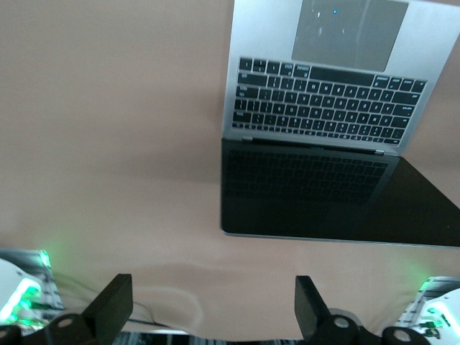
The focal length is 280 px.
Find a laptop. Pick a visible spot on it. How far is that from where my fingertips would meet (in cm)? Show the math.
Where the fingertips would meet: pixel (214, 280), depth ≈ 16.4 cm
Laptop: pixel (326, 98), depth ≈ 40.6 cm
Ahead = object depth − fingertip depth = 40.6 − 16.4 = 24.2 cm
Right of the fingertips ≈ 14.8 cm
Down from the fingertips ≈ -17.4 cm
Straight-line distance = √(ahead² + right² + down²) = √(24.2² + 14.8² + (-17.4)²) = 33.3 cm
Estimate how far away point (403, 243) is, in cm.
28.9
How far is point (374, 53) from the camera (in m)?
0.38
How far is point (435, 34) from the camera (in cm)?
36.9
